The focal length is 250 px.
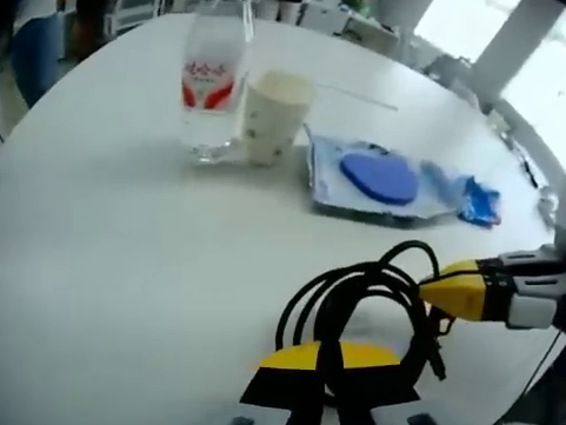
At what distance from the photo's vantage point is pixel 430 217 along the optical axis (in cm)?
28.0

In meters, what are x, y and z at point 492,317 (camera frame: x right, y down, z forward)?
(0.129, 0.064, 0.105)

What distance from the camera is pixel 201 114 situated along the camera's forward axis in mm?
194

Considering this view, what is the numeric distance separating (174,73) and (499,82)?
2993 millimetres

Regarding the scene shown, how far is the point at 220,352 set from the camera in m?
0.15

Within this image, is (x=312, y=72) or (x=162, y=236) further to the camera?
(x=312, y=72)

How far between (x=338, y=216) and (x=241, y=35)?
186 mm

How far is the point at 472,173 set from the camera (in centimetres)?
41.5

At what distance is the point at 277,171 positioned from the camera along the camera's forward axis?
0.844 ft

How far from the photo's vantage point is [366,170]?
0.28 m

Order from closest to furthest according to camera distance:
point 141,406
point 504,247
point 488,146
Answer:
point 141,406 < point 504,247 < point 488,146

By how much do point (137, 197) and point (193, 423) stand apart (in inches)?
7.34

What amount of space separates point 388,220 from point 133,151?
290mm

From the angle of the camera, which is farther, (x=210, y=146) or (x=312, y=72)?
(x=312, y=72)

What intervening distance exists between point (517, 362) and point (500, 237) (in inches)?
8.88

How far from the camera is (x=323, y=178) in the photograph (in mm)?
252

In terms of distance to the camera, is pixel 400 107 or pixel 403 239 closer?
pixel 403 239

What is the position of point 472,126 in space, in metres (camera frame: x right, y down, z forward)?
(0.669, -0.339, 0.680)

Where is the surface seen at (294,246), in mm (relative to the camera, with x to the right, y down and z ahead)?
(10, 29, 209)

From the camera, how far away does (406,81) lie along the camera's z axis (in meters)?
0.69

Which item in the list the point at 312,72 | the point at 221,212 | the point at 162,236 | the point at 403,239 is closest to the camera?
the point at 162,236

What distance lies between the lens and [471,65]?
1550 mm

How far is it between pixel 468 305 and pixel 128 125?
0.38m
